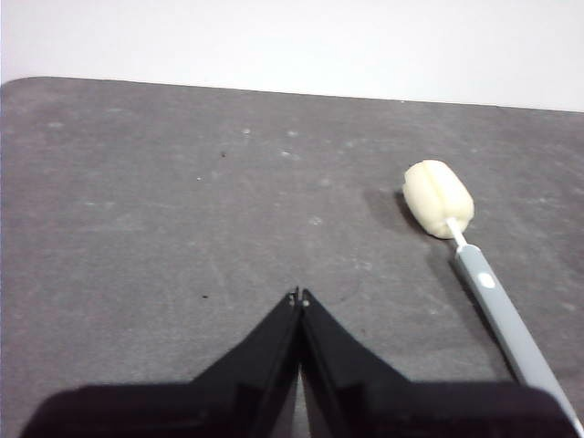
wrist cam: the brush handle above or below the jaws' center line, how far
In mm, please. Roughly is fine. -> The TCP, moving up or down in the tool frame to center on the brush handle, needs to go 105 mm down.
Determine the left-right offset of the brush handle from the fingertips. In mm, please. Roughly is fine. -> With respect to the gripper tips, the lateral displacement of the brush handle is 145 mm right.
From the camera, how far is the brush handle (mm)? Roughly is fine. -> The depth of the brush handle is 261 mm.
